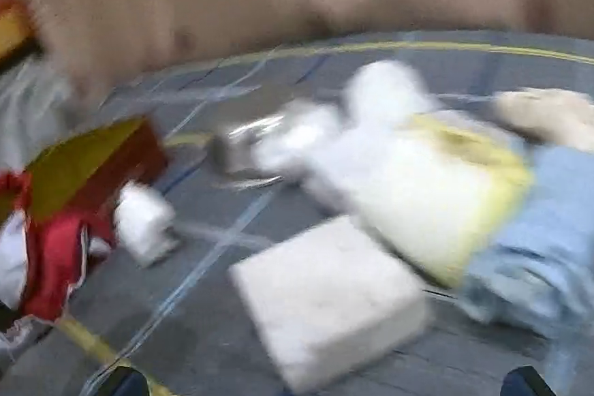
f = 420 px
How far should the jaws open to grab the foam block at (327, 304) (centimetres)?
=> The real-world width of the foam block at (327, 304) is close to 7.4 cm.
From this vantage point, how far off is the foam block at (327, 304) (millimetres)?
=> Seen from the camera, the foam block at (327, 304) lies at a depth of 184 mm.
